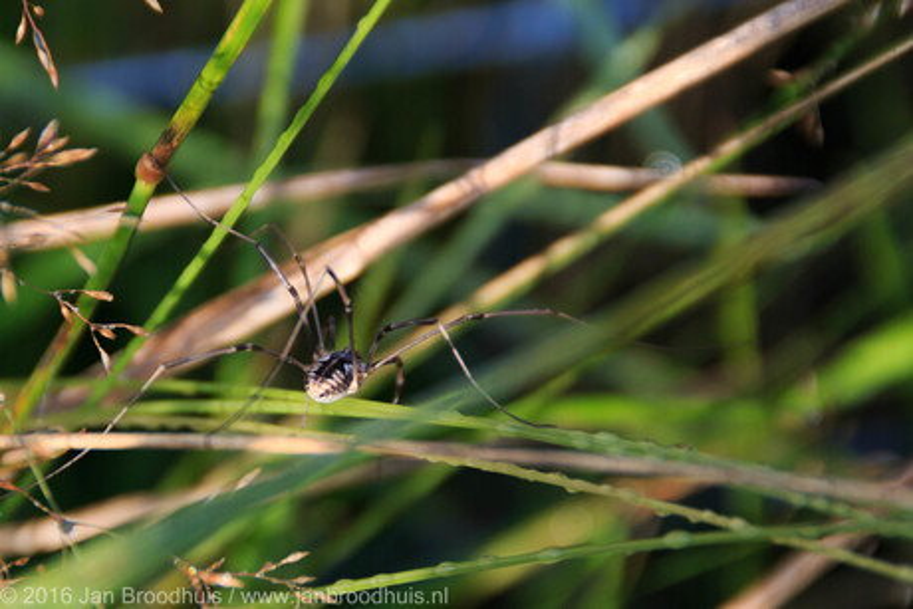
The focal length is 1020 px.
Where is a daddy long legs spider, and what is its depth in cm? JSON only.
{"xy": [324, 356], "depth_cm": 9.4}
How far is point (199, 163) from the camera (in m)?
0.106
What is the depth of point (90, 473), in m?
0.096
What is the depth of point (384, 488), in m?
0.091
